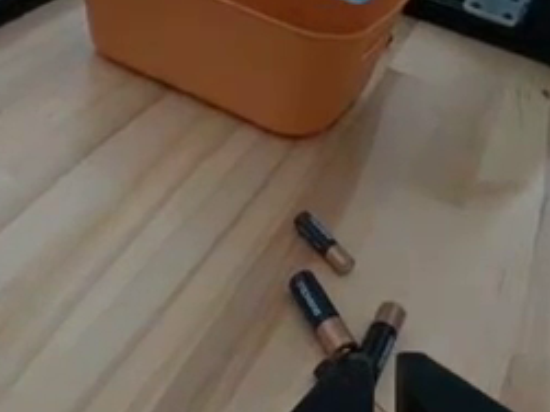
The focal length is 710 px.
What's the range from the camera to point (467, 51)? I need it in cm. Roughly 62.1 cm from the viewpoint.
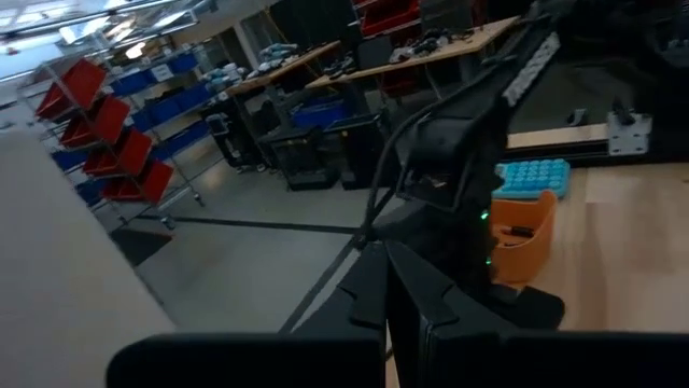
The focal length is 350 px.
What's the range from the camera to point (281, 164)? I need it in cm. Roughly 322.7 cm from the viewpoint.
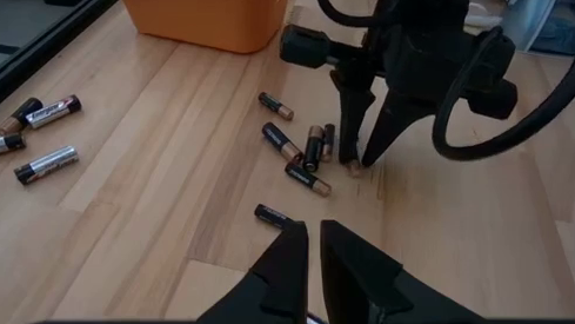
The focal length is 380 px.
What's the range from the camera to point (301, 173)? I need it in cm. Roughly 32.4 cm from the viewpoint.
